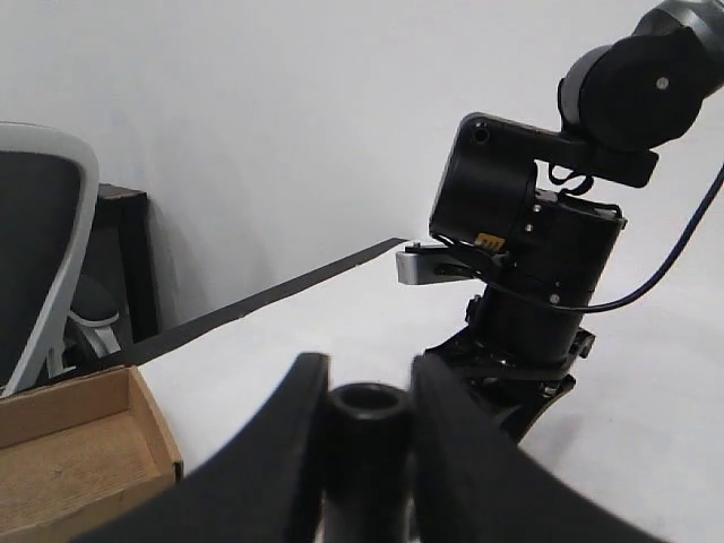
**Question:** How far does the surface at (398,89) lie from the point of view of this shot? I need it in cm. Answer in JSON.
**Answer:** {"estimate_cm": 89.7}

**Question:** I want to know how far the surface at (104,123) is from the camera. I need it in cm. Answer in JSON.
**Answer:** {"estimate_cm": 151.1}

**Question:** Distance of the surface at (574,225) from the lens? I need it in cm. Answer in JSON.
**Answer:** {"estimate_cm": 31.7}

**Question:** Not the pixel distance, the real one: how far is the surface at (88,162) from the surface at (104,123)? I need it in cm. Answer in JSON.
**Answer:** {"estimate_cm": 84.8}

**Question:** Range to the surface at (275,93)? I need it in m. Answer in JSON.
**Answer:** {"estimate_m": 1.070}

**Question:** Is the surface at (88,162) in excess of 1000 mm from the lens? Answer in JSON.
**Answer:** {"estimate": false}

